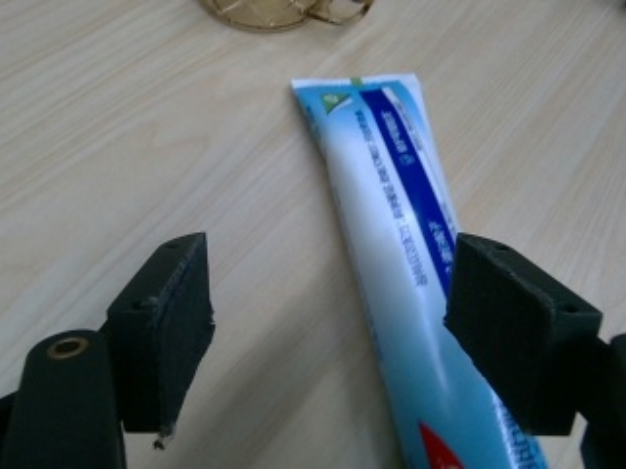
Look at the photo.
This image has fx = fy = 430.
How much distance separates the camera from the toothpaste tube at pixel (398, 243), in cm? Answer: 14.6 centimetres.
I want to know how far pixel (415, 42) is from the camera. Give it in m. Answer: 0.223 metres.
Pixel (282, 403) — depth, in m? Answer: 0.141 metres.
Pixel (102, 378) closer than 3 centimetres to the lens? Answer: No.
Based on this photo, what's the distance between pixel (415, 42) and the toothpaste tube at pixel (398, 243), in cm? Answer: 13.1 centimetres.
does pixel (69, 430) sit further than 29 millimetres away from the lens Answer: Yes.
